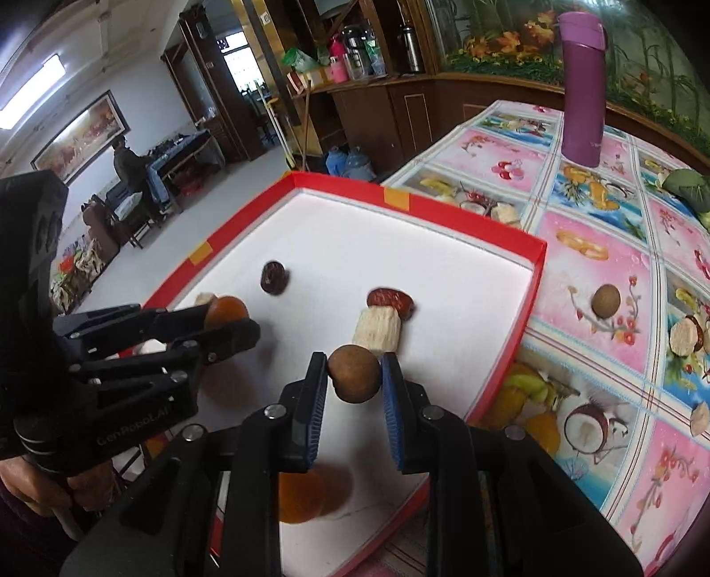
If a curtain were drawn across the photo starting from the left edge, would the orange near (225,309) be hidden before the centre is? -> Yes.
To give the orange near (225,309) more sideways clearance from the brown round fruit near (353,367), which way should the orange near (225,309) be slid in the image, left or right? -> Left.
